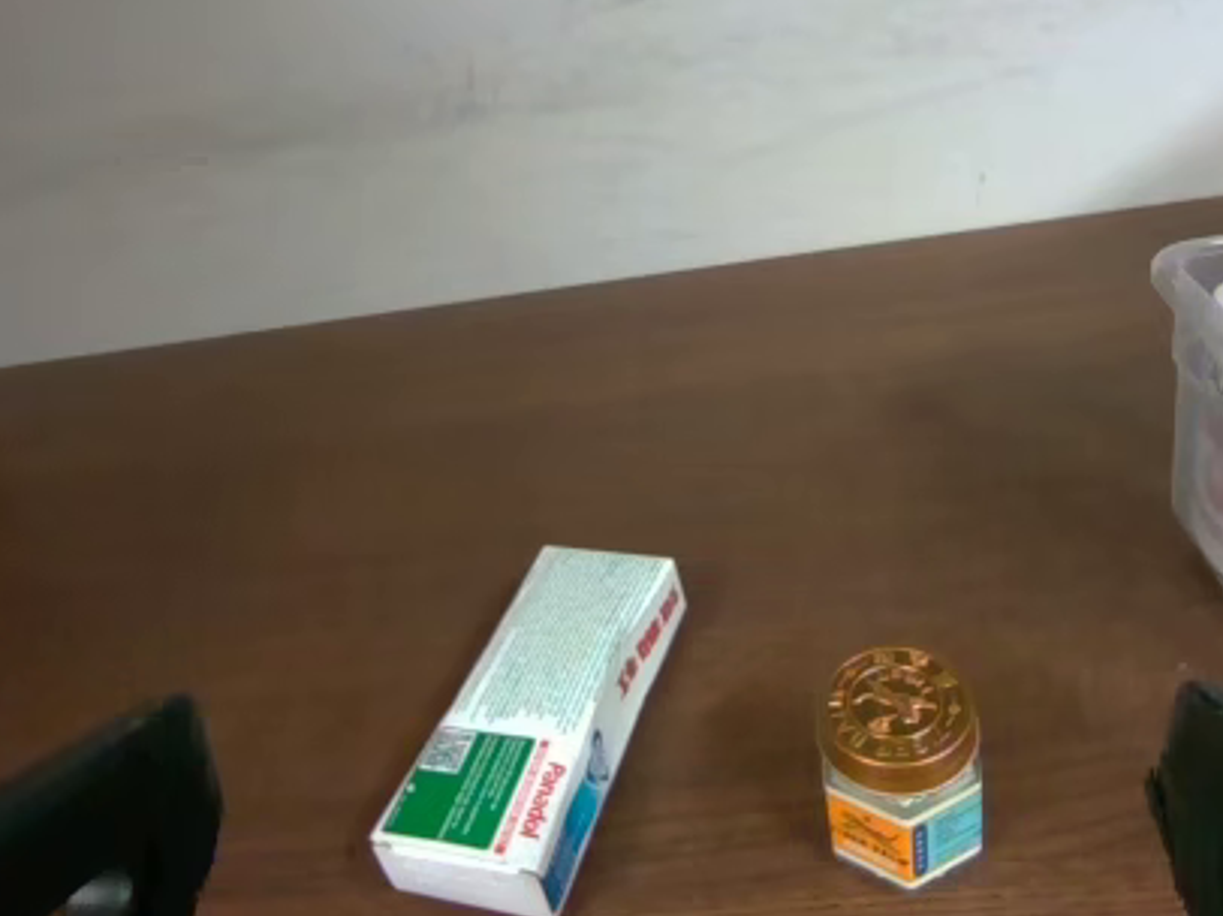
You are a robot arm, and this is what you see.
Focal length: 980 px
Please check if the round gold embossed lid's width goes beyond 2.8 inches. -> Nope
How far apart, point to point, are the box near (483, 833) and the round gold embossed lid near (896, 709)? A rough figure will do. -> Around 4 inches
